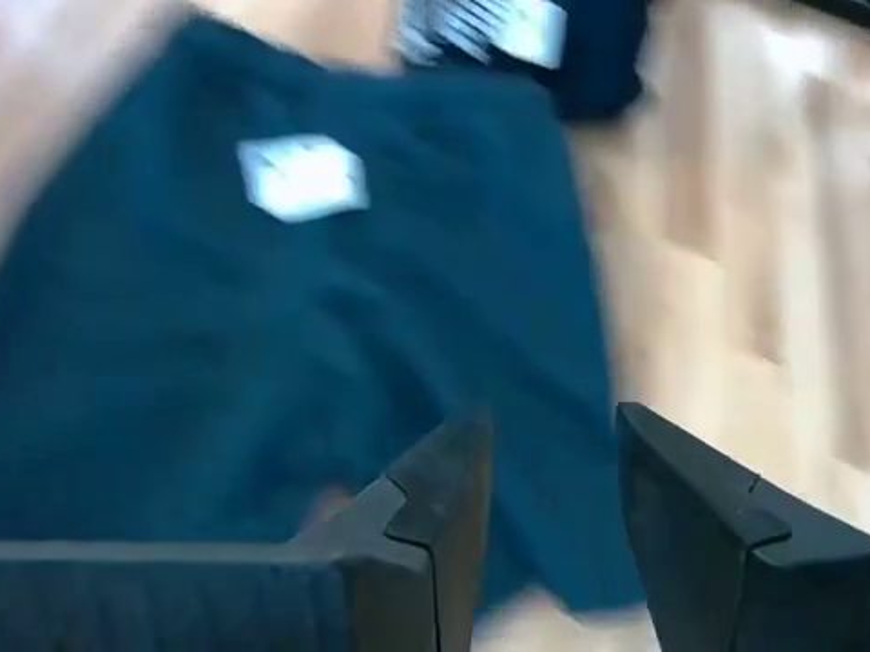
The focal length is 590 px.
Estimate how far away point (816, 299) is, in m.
0.393
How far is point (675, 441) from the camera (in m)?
0.087
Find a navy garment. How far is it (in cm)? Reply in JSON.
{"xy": [209, 355], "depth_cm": 27.8}
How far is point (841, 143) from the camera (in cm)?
46.4
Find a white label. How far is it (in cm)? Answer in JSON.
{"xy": [303, 171], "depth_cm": 32.4}
